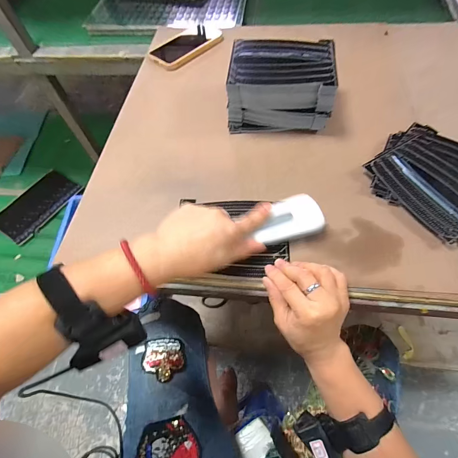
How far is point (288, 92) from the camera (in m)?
0.41
